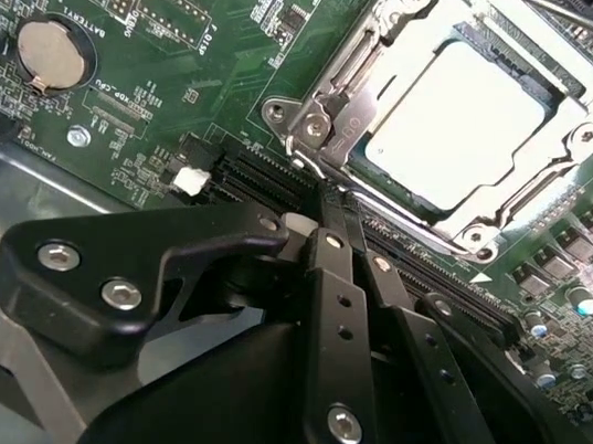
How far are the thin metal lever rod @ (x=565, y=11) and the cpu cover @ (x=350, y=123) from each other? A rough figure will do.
Approx. 65 mm.
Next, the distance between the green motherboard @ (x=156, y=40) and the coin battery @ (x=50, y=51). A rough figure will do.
Approx. 32 mm.
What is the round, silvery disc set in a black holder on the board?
A coin cell battery.
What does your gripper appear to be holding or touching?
Your black fingers are at the long black memory slots, and they seem to be on or around a dark part there, though it's hard to see exactly what they grip.
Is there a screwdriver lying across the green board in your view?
No, there isn't.
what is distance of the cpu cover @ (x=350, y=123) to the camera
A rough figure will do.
Approx. 135 mm.
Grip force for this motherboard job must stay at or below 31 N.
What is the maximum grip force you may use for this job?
You may use a grip force of at most 31 N.
